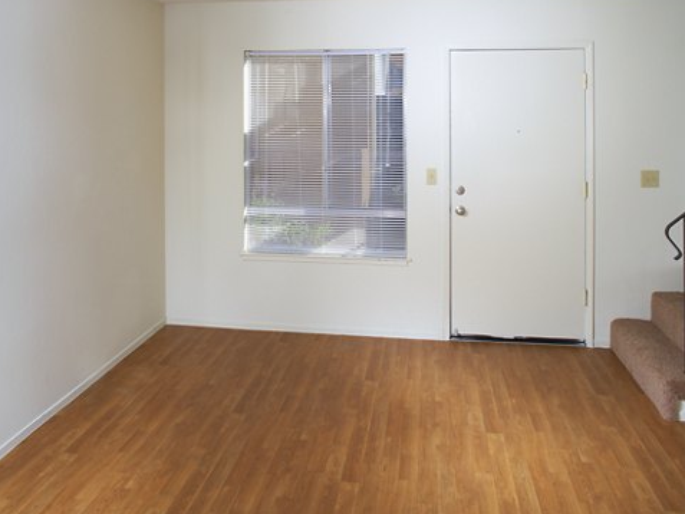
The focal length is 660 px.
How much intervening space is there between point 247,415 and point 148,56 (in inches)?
103

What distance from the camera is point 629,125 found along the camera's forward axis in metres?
4.35

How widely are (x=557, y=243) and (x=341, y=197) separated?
153 centimetres

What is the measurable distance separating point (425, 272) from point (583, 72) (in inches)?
66.8

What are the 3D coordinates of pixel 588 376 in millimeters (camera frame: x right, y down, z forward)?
(1476, 721, 3974)

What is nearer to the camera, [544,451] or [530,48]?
[544,451]

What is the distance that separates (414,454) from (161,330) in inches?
100

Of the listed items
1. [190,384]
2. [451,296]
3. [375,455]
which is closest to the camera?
[375,455]

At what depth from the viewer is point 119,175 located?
4.16m

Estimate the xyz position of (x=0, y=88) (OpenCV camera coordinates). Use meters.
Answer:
(-1.52, -0.75, 2.91)

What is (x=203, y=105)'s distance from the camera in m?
4.81

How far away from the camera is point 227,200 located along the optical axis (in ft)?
16.0

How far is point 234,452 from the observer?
2.97 meters

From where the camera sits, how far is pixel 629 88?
4.32 meters

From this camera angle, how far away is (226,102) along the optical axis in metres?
4.79

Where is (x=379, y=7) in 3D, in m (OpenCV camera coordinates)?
(0.26, -1.72, 4.53)

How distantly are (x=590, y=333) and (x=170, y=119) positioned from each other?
11.0ft

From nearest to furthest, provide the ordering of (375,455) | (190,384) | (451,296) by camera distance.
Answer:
(375,455) → (190,384) → (451,296)

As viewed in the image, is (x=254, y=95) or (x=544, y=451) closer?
(x=544, y=451)

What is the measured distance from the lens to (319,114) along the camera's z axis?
4.68m

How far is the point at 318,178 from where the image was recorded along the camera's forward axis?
474 centimetres

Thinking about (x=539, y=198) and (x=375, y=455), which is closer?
(x=375, y=455)

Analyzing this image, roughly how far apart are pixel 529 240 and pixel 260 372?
2.02 m
